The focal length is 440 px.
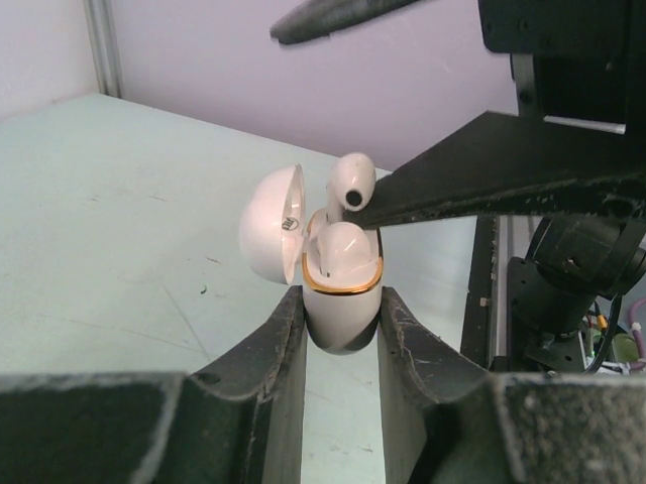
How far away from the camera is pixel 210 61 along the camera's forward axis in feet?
2.46

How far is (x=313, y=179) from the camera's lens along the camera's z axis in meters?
0.64

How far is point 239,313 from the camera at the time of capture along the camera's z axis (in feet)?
1.35

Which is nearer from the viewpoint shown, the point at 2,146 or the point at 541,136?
the point at 541,136

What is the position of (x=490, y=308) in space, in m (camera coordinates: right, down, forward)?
(0.184, 0.073, 0.465)

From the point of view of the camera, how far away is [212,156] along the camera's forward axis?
2.169ft

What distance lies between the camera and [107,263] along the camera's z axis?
44.8 cm

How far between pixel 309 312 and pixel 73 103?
802 millimetres

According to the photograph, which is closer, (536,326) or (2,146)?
(536,326)

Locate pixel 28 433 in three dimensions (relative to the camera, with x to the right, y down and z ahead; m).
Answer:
(-0.021, 0.014, 0.033)

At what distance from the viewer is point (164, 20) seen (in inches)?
29.11

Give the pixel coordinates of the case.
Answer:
(337, 308)

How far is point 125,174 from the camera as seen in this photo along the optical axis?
0.59 metres

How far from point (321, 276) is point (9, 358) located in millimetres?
347

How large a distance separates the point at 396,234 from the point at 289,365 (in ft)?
1.56

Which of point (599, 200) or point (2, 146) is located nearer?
point (599, 200)

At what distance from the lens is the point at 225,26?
27.90 inches

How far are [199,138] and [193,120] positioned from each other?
0.08m
